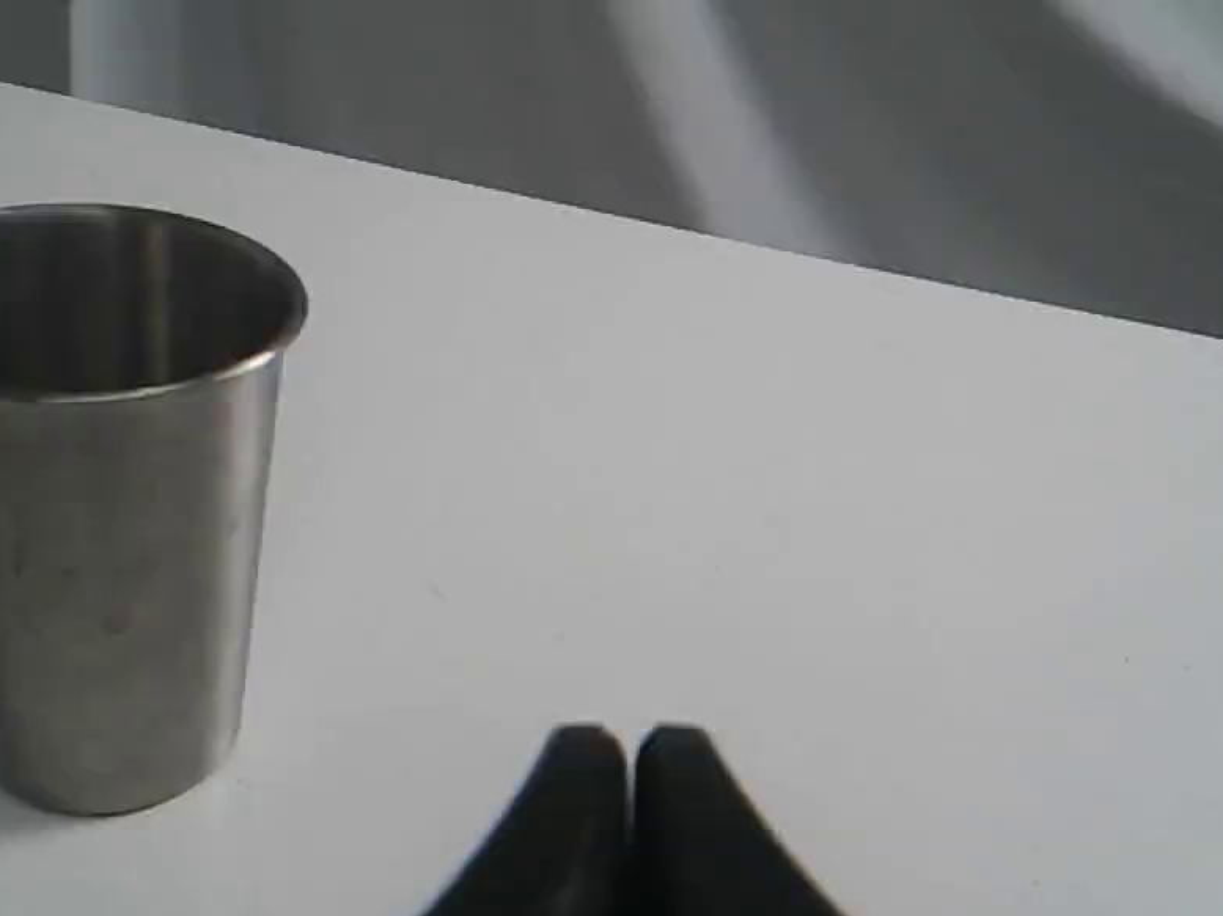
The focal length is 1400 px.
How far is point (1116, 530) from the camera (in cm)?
52.7
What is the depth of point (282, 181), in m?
0.67
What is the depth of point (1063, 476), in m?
0.56
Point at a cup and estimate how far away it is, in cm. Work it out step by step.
Location: (73, 332)
Edges: (39, 204), (220, 762)
Span in the image = √((220 - 39)² + (762 - 204)²) = 587 px
True span ≈ 13.7 cm
Distance from the camera = focal length × true span / span in the image = 1400 × 13.7 / 587 = 32.7 cm
